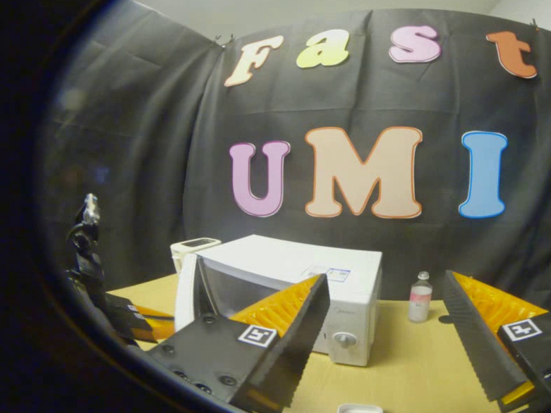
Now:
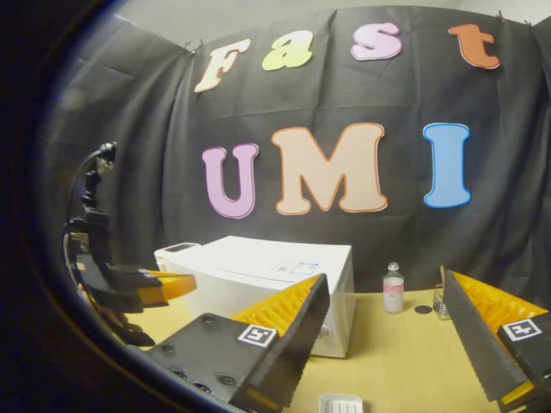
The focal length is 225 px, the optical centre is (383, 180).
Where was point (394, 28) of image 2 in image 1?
[432, 32]
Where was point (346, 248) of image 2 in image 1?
[377, 254]
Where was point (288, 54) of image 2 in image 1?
[323, 52]
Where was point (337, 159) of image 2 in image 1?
[373, 162]
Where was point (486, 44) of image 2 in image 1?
[523, 52]
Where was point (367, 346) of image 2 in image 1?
[390, 355]
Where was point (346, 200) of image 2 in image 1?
[379, 205]
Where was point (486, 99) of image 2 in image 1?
[523, 109]
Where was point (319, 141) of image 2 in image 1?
[355, 142]
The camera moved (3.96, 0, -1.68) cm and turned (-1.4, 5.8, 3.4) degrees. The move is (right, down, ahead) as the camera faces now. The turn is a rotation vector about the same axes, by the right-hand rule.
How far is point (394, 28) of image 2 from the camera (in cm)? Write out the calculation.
Match in image 1: (432, 32)
Lens distortion: too large to triangulate
Estimated depth ≈ 70.0 cm
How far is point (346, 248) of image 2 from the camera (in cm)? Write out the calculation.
Match in image 1: (377, 254)
Lens distortion: too large to triangulate
Estimated depth ≈ 58.4 cm
